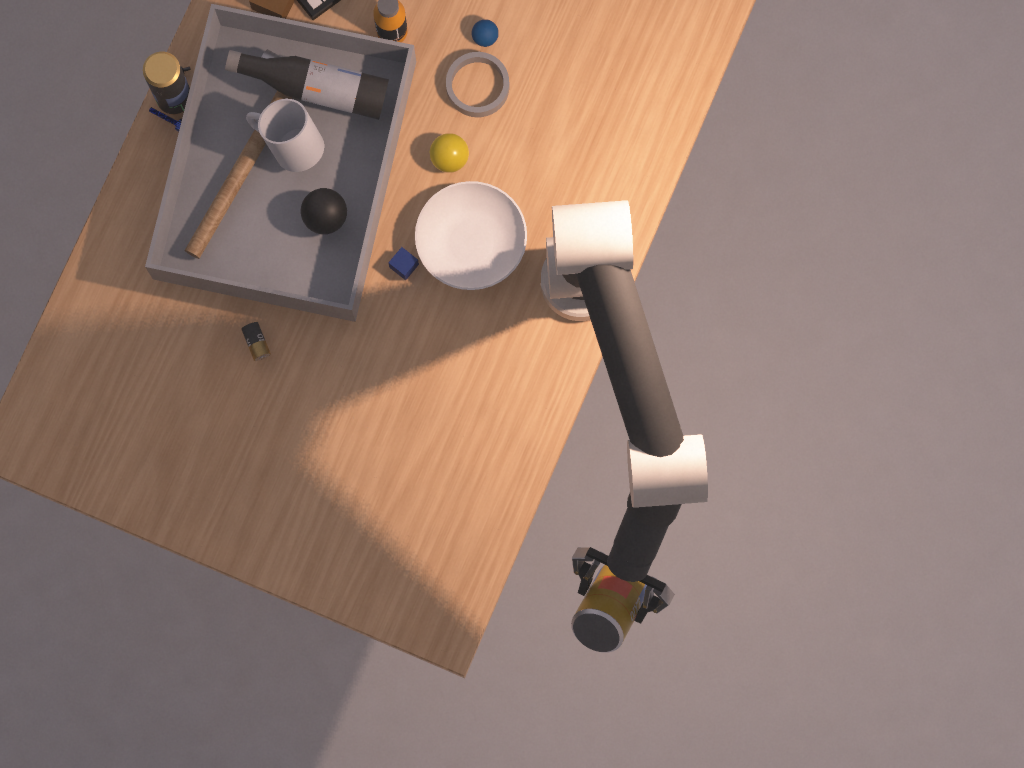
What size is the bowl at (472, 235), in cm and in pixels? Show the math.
Actual span ~ 15.9 cm
Opposite edges: (415, 235), (526, 235)
Span in pixels = 526 - 415 = 111 px
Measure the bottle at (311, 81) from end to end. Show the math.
Actual span ~ 22.8 cm
Opposite edges: (227, 60), (383, 99)
Span in pixels = sqrt((383 - 227)**2 + (99 - 60)**2) = 161 px
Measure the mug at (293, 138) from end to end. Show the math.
Actual span ~ 10.5 cm
Opposite edges: (269, 105), (313, 164)
Span in pixels = sqrt((313 - 269)**2 + (164 - 105)**2) = 74 px
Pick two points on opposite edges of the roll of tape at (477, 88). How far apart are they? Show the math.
Actual span ~ 9.8 cm
Opposite edges: (477, 52), (477, 116)
Span in pixels = 116 - 52 = 64 px
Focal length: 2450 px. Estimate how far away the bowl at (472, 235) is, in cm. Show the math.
Depth = focal length * actual span / span in pixels = 2450 * 15.9 / 111 = 350.9 cm
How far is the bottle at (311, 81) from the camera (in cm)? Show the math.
Depth = focal length * actual span / span in pixels = 2450 * 22.8 / 161 = 347.0 cm
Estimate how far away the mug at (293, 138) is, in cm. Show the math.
Depth = focal length * actual span / span in pixels = 2450 * 10.5 / 74 = 347.6 cm
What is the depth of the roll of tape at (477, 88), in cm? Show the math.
Depth = focal length * actual span / span in pixels = 2450 * 9.8 / 64 = 375.2 cm
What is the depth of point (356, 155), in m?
3.569
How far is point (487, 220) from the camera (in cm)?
354.7
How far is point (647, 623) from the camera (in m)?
4.326
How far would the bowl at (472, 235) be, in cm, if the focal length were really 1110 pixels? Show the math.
Depth = focal length * actual span / span in pixels = 1110 * 15.9 / 111 = 159.0 cm
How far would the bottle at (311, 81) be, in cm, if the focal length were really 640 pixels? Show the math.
Depth = focal length * actual span / span in pixels = 640 * 22.8 / 161 = 90.6 cm
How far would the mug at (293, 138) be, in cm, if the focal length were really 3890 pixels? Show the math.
Depth = focal length * actual span / span in pixels = 3890 * 10.5 / 74 = 552.0 cm
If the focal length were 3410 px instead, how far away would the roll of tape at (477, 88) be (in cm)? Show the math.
Depth = focal length * actual span / span in pixels = 3410 * 9.8 / 64 = 522.2 cm
